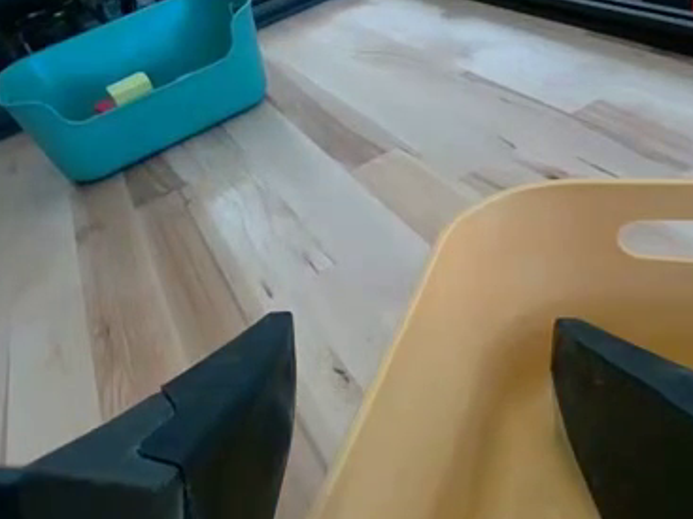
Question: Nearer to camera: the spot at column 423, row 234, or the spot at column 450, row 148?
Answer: spot at column 423, row 234

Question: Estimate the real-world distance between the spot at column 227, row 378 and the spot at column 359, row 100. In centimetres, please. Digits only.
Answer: 40.3

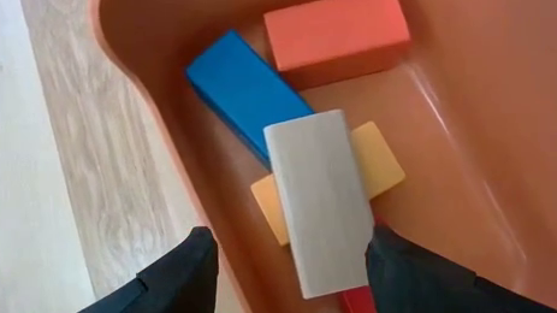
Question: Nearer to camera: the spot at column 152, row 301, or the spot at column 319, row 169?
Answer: spot at column 152, row 301

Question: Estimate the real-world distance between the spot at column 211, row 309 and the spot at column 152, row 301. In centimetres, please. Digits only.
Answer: 3.2

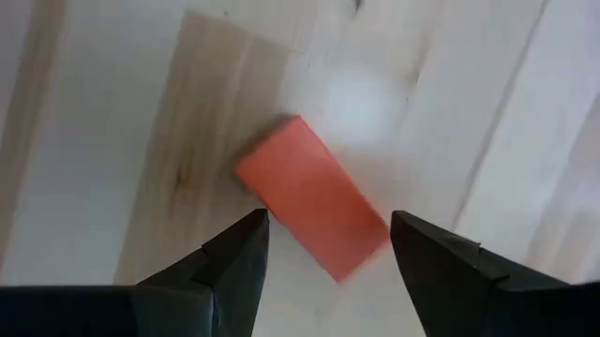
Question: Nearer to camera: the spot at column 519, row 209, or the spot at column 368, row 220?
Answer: spot at column 368, row 220

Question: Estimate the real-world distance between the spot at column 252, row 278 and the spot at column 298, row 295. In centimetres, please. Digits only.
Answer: 5.0

